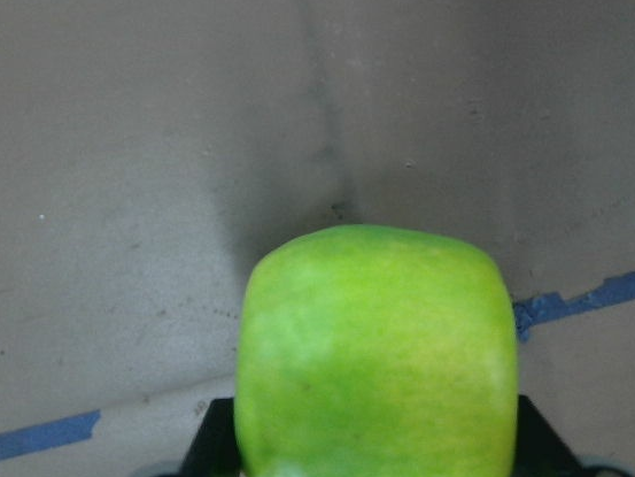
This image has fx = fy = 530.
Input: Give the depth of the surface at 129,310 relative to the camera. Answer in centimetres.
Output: 18.4 cm.
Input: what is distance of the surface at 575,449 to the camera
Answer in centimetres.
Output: 19.6 cm.
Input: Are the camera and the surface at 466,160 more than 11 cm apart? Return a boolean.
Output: True
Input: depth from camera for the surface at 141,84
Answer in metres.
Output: 0.167 m.
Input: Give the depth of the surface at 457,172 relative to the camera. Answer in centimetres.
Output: 17.3 cm.
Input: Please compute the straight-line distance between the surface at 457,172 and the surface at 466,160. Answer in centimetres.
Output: 0.5 cm.
